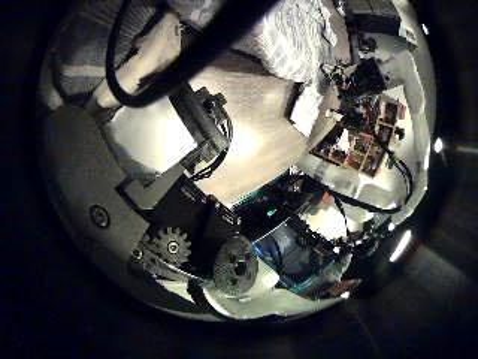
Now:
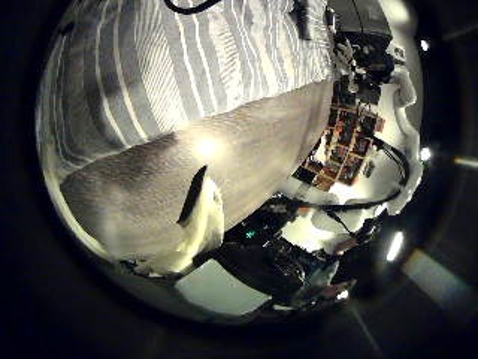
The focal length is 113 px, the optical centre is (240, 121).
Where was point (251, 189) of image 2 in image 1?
[270, 148]
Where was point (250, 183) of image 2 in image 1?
[268, 140]
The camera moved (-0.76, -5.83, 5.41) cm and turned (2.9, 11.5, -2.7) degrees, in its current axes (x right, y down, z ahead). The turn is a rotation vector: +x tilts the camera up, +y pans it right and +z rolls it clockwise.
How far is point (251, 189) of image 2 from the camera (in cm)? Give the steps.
Same point in image 1: (270, 148)
Lens distortion: too large to triangulate
Estimated depth: about 20.5 cm
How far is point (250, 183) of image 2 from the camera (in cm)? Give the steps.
Same point in image 1: (268, 140)
Lens distortion: too large to triangulate
Estimated depth: about 19.5 cm
